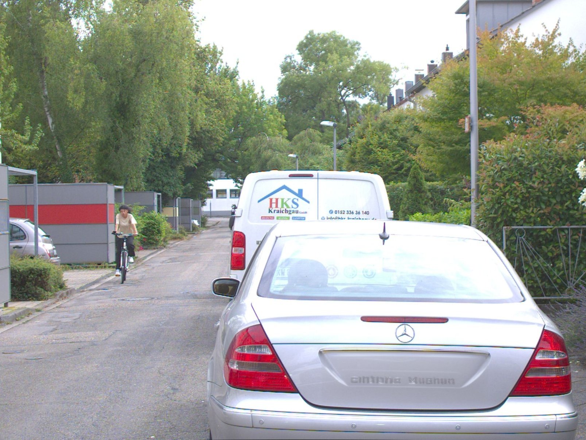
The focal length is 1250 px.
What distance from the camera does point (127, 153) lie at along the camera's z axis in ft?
164

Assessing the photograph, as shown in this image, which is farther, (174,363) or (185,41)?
(185,41)

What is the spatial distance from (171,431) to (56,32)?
42035 millimetres

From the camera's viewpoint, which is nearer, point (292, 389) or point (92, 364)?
point (292, 389)

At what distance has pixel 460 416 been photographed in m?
5.43

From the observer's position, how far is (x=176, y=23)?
158 ft

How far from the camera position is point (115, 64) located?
48.5 m

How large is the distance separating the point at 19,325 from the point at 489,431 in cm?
1323

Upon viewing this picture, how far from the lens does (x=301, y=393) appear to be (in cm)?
543

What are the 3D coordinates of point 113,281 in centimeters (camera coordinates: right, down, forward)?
(-401, 137, 2806)

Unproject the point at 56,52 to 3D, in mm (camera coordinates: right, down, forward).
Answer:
(-9226, -6488, 48994)

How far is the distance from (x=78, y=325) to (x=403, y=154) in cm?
1890

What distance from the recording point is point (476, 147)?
62.7ft

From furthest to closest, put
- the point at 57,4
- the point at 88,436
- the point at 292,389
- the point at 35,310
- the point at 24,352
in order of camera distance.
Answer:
1. the point at 57,4
2. the point at 35,310
3. the point at 24,352
4. the point at 88,436
5. the point at 292,389

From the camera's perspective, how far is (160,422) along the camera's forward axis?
29.4 ft

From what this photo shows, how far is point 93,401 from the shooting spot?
9955 millimetres

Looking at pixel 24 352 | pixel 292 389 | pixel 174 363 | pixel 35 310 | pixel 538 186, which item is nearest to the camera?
pixel 292 389

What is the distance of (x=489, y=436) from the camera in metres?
5.37

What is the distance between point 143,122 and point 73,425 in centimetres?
4328

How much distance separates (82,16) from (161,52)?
4.41m

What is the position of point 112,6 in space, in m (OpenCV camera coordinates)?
(-6.79, -8.00, 47.31)

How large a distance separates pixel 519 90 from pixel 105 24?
29.7 meters

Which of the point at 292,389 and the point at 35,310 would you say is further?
the point at 35,310
